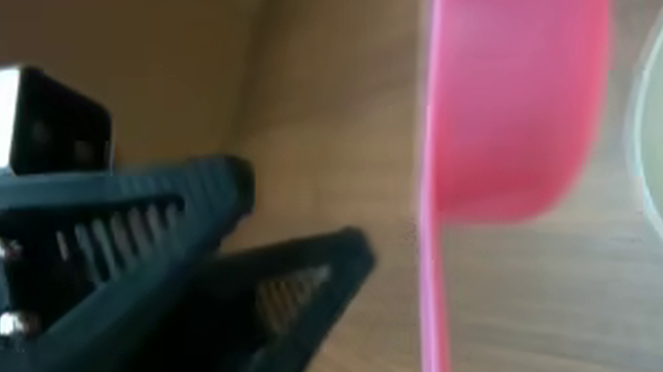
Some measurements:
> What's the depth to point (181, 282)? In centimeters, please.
18.5
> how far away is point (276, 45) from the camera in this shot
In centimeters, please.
92.6
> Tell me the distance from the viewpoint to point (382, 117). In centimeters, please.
68.2
